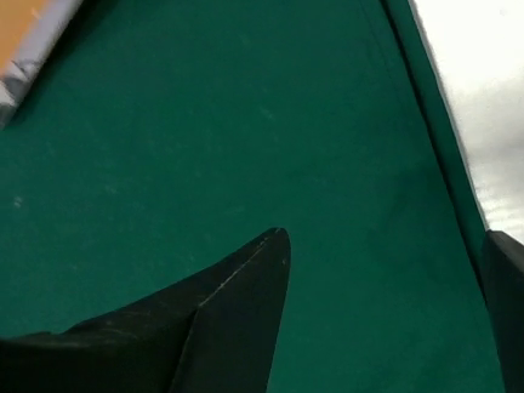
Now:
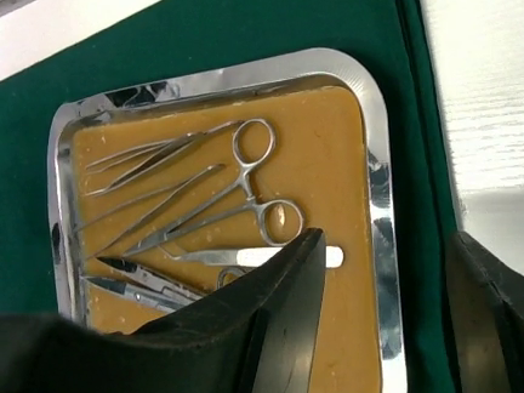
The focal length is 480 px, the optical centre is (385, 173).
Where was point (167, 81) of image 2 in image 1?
out of view
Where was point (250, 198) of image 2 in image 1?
out of view
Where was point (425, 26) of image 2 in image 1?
out of view
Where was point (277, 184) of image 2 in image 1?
out of view
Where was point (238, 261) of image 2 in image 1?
out of view
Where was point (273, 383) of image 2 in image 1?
on the gripper
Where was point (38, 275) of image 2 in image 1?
out of view
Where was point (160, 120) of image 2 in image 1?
out of view
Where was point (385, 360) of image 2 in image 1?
out of view
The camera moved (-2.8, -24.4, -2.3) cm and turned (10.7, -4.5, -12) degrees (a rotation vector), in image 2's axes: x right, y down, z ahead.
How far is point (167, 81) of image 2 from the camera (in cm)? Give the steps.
Match in image 1: out of view, so can't triangulate
Depth by eye ~ 26.1 cm
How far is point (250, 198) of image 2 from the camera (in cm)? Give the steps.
Match in image 1: out of view, so can't triangulate
Depth by eye ~ 24.3 cm
